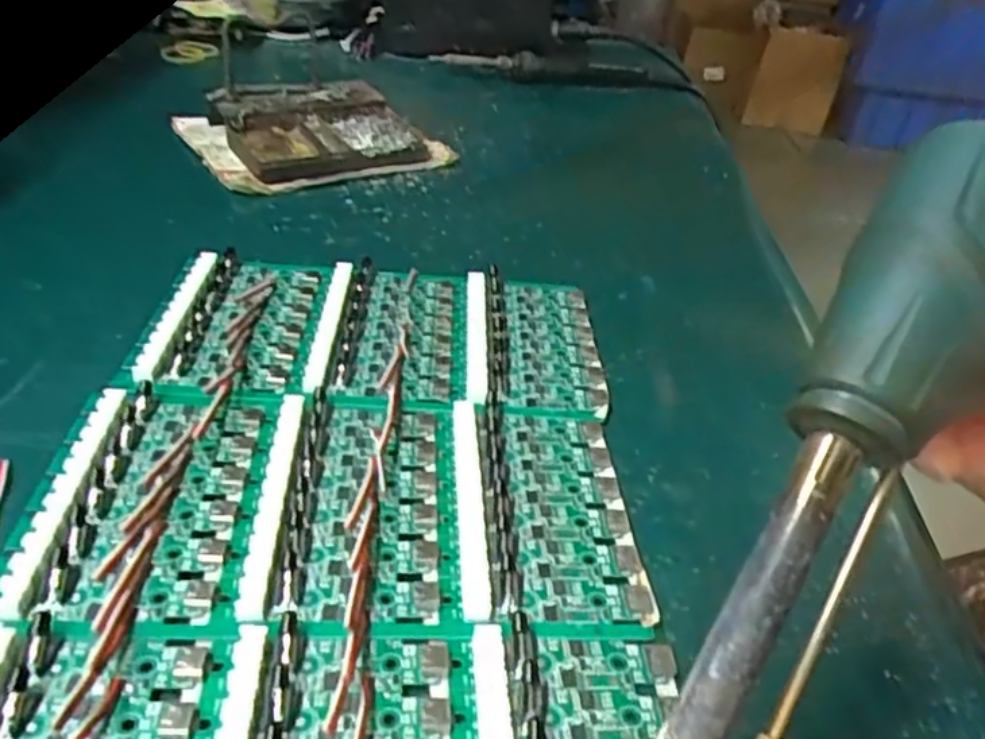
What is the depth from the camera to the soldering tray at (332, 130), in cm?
52.0
